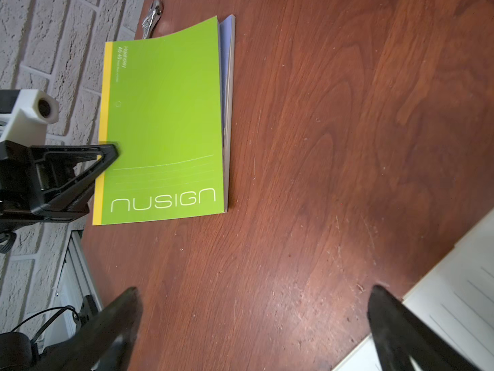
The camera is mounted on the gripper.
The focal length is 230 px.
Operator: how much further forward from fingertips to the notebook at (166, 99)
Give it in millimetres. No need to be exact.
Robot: 212
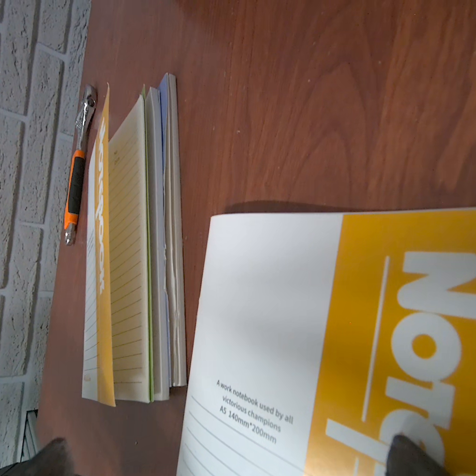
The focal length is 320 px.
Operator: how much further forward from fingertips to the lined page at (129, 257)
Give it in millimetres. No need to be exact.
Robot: 144
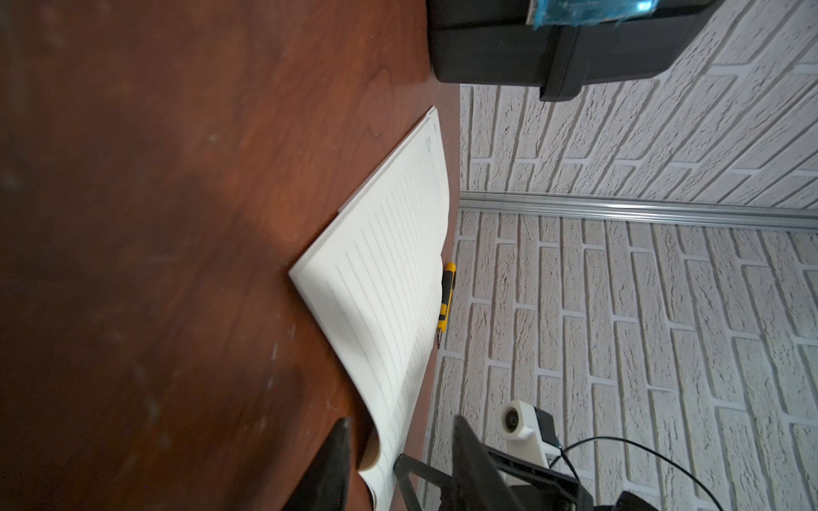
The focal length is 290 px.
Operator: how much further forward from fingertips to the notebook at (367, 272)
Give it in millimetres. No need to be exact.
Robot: 57
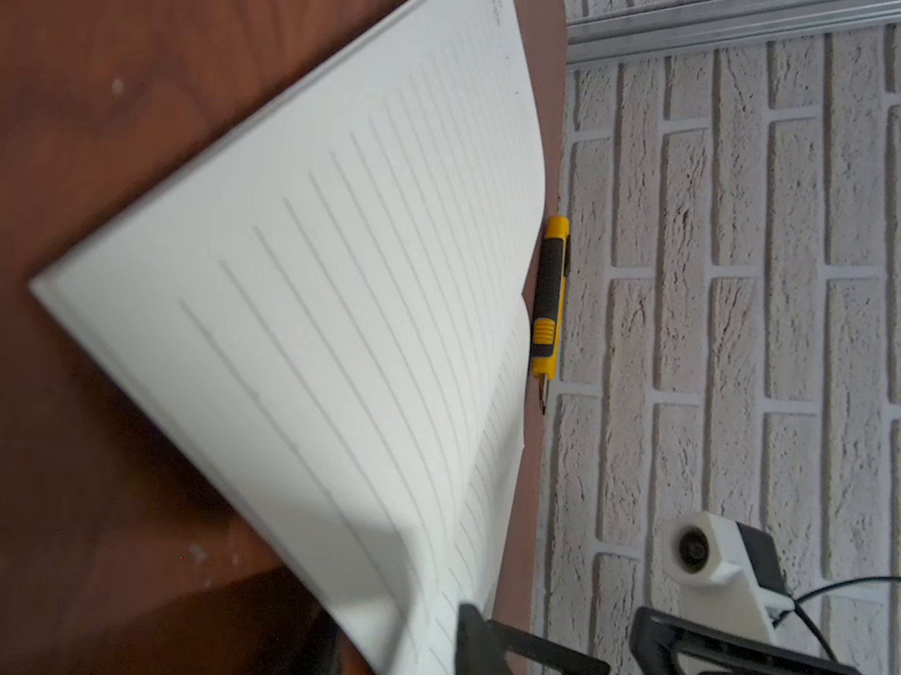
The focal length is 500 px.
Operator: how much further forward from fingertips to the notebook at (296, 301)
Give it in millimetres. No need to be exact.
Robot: 10
